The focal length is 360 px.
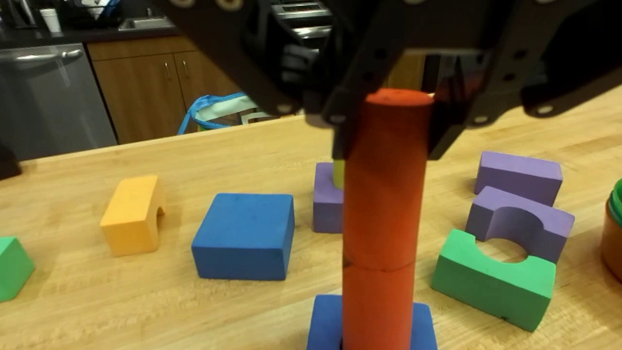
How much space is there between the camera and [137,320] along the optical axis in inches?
6.51

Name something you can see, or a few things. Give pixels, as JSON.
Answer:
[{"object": "purple arch block", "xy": [525, 224]}, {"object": "green arch block", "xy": [496, 279]}]
